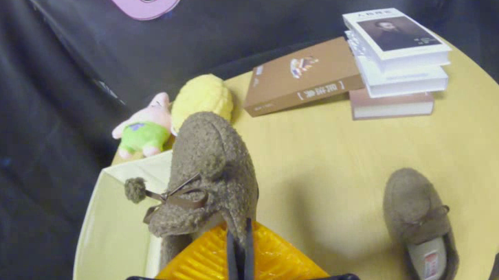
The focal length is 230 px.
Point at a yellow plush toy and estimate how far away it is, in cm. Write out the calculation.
Location: (205, 95)
Opposite edges: (171, 109), (231, 94)
Apparent size = √((231 - 171)² + (109 - 94)²) = 62 px
Real size ≈ 15.1 cm
Distance = focal length · real size / apparent size = 230 · 15.1 / 62 = 56.0 cm
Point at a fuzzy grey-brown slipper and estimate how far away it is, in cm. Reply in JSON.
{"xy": [416, 212], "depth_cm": 19.5}
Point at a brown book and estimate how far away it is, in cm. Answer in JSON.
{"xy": [309, 75], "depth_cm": 45.5}
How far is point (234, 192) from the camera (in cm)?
13.7
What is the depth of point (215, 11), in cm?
65.4
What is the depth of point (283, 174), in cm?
40.8
